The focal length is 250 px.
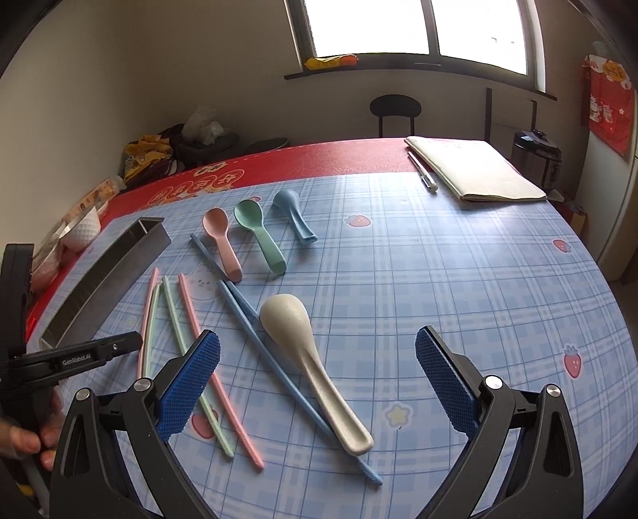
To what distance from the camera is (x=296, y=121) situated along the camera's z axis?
1.108 metres

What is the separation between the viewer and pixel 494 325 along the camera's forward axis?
152mm

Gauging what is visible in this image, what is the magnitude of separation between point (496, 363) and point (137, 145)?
4.550 ft

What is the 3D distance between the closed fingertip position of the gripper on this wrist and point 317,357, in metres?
0.042

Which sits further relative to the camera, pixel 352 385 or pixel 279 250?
pixel 279 250

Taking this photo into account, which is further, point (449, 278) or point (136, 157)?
point (136, 157)

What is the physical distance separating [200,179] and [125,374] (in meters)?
0.482

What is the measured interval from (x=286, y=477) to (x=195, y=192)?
0.519 m

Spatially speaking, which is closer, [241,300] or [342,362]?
[342,362]

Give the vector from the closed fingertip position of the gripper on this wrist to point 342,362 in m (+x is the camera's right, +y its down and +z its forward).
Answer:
(0.018, 0.031, 0.034)

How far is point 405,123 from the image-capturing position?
3.290 ft

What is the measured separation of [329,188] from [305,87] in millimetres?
988

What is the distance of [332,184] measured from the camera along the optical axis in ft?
1.178

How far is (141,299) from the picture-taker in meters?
0.251

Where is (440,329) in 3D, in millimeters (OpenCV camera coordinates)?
(95, 48, 164)

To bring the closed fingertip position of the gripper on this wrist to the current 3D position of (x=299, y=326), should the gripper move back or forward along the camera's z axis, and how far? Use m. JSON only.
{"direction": "forward", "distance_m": 0.042}

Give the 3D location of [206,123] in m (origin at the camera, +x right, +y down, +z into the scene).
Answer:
(-0.526, -0.691, 0.974)

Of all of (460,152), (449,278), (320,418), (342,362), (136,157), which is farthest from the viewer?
(136,157)

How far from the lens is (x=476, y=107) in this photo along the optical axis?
86.9cm

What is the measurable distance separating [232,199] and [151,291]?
0.209 meters

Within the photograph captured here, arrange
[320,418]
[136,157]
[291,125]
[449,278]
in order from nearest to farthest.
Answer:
[320,418]
[449,278]
[136,157]
[291,125]

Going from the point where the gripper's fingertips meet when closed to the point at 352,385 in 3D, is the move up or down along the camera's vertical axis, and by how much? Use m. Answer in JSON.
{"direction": "down", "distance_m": 0.043}

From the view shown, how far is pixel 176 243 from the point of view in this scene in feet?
1.067

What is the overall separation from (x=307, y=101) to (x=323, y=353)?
48.44 inches

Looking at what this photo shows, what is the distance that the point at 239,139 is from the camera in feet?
3.709

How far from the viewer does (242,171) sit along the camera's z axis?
0.490 meters

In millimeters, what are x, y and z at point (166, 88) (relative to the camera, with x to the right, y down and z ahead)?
(-868, -1033, 959)
